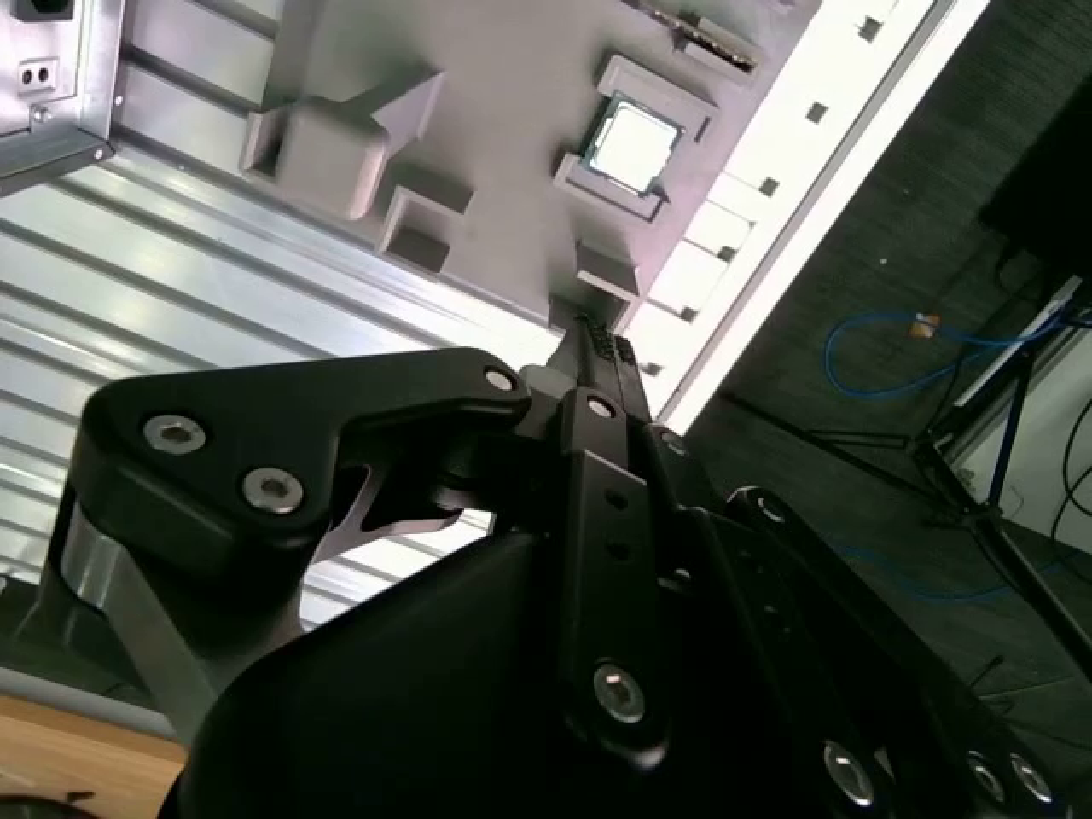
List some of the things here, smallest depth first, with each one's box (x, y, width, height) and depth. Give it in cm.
1. metal power outlet box: [0, 0, 125, 196]; 30.2 cm
2. black tripod stand: [722, 324, 370, 357]; 115.4 cm
3. blue cable: [834, 546, 227, 58]; 161.9 cm

